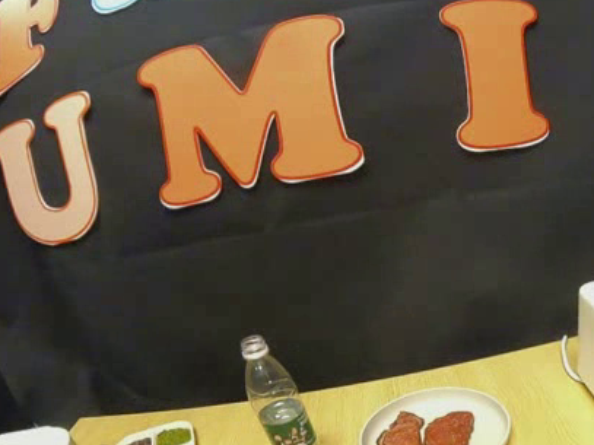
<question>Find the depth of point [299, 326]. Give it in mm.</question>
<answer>860</answer>
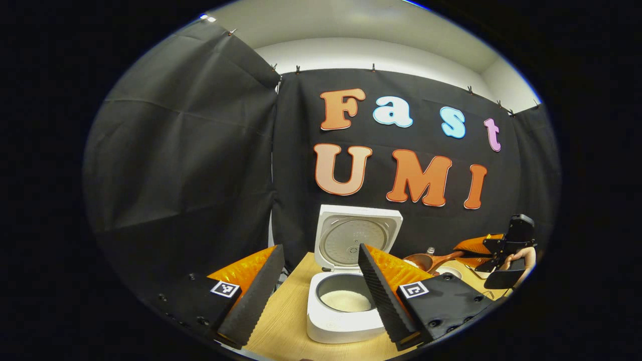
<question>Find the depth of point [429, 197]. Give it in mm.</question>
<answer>746</answer>
